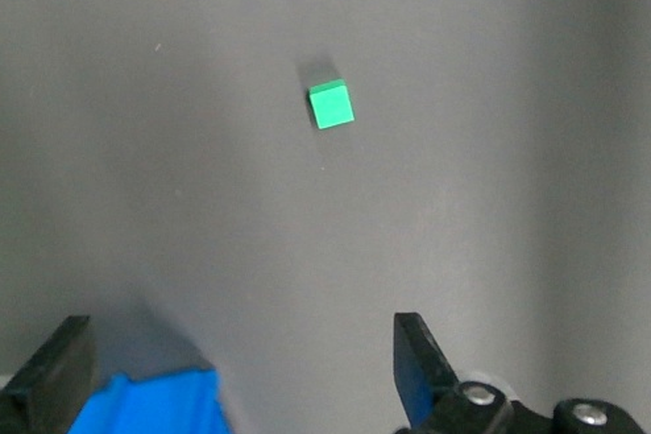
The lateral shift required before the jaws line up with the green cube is 2.4 inches right.
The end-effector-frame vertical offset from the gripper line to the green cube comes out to 3.5 inches up.
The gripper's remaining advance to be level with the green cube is 14.2 inches.
